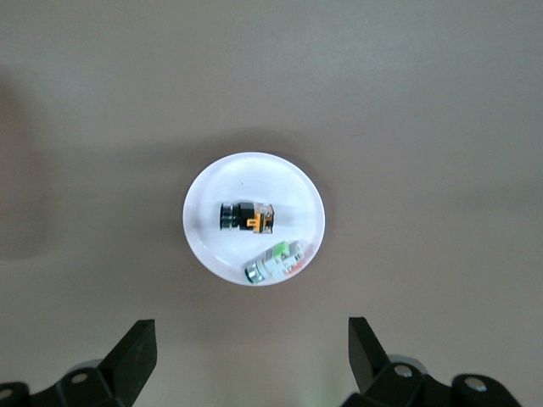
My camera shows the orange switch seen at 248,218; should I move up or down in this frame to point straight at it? up
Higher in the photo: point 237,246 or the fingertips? point 237,246
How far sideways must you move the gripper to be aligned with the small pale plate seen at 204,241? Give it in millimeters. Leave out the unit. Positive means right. -81
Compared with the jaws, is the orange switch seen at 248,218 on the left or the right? left
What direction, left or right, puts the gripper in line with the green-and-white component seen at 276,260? right
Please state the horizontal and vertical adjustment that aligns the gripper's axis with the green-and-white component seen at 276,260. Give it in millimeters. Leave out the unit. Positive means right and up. (17, -42)
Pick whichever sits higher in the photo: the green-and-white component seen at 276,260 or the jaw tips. the green-and-white component seen at 276,260
